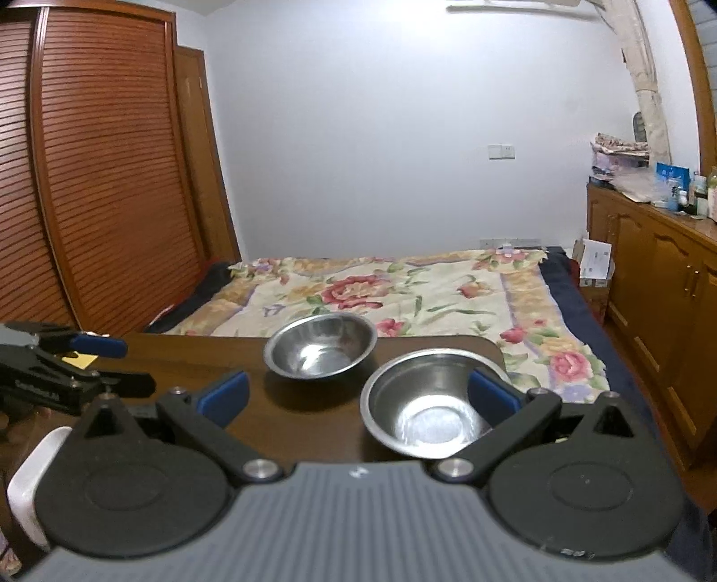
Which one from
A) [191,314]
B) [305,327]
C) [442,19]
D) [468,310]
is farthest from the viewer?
[442,19]

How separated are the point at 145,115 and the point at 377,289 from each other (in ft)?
3.875

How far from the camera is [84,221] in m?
0.770

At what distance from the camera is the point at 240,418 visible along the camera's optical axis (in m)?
0.303

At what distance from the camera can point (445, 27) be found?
142.6cm

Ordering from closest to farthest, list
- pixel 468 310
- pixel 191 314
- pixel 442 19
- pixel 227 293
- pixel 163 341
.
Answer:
pixel 163 341 → pixel 468 310 → pixel 191 314 → pixel 227 293 → pixel 442 19

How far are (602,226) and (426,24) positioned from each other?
1.582 metres

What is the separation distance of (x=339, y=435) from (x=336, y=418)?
0.021 metres

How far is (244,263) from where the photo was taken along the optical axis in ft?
4.762

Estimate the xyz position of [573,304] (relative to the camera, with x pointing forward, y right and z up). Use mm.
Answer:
(875, 668, -28)

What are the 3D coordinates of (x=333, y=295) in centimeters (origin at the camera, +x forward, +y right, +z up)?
(119.5, -9.8, 0.2)

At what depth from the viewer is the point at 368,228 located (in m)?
2.111

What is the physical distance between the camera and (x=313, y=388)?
33.5cm

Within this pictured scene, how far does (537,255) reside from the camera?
116.4 centimetres

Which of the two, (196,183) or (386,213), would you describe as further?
(386,213)

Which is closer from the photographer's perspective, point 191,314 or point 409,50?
point 191,314

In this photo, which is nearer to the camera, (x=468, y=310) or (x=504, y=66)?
(x=468, y=310)

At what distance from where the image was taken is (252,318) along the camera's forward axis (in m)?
1.102

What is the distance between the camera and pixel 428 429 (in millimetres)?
261

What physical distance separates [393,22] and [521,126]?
1009 millimetres

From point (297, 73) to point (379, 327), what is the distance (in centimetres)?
177.9

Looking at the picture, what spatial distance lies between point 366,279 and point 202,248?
0.753 metres

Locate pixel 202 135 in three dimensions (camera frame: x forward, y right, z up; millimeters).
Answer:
(1861, -1076, 1095)
